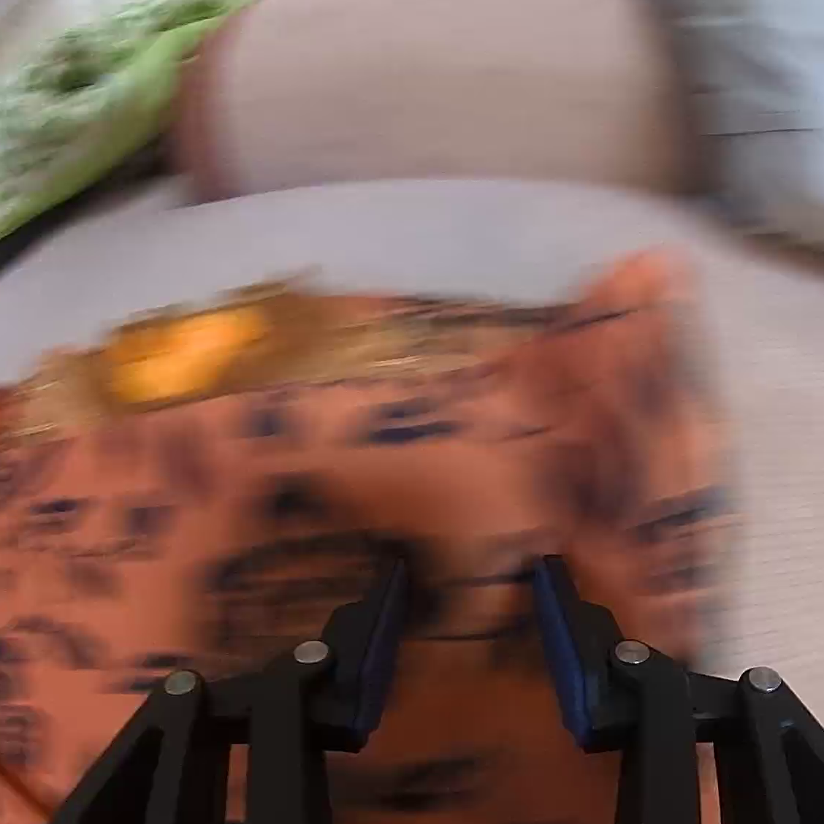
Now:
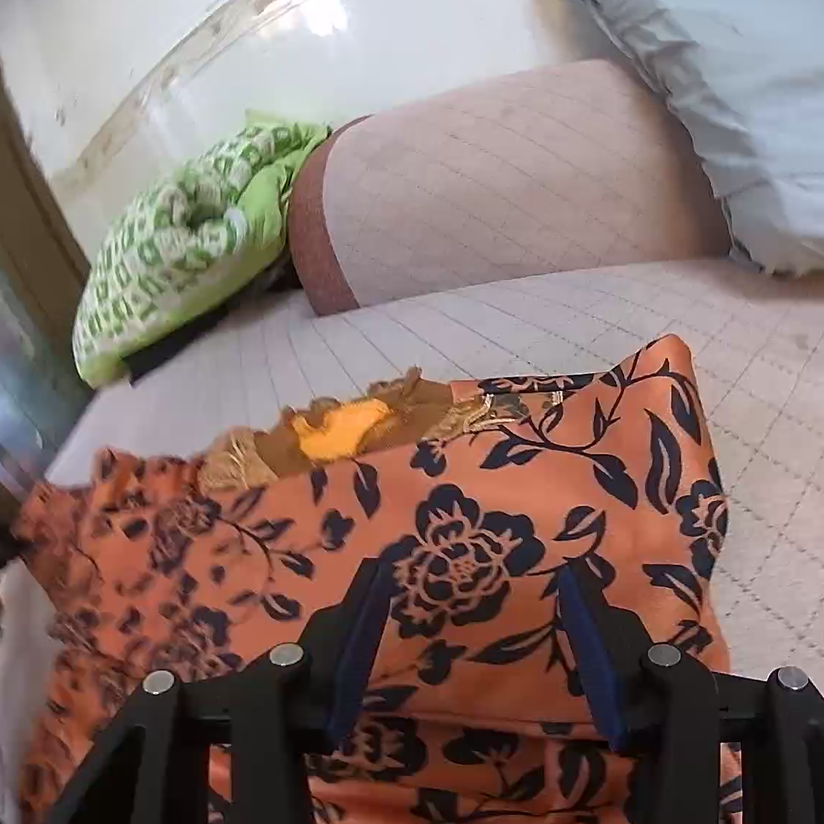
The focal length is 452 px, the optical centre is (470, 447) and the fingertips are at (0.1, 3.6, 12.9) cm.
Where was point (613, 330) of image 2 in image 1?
[569, 257]
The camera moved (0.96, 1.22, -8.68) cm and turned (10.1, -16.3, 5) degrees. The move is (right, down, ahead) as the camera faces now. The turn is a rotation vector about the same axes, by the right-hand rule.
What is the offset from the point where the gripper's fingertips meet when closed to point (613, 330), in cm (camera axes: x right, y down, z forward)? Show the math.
In image 1: (569, 257)
Lens distortion: large, but it mostly cancels out here
Corrected for the turn = (569, 257) rotated by (-10.1, 16.3, -5) degrees = (691, 317)
Parallax in x = 691 - 613 = 78 px
Pixels from centre = 691 - 470 = 221 px
Depth = (focal length * move right - pixels from centre * move ahead) / parallax = (452 * 0.96 - 221 * (-8.68)) / 78 = (433.92 - (-1918.28)) / 78 = 2352.2 / 78 = 30.2 cm
Right of the camera ≈ 10.1 cm
Down from the camera ≈ -8.3 cm
Offset = (right, down, depth) - fingertips = (10.1, -8.3, 30.2) - (0.1, 3.6, 12.9) = (10.0, -11.9, 17.3) cm
Between the fingers? no
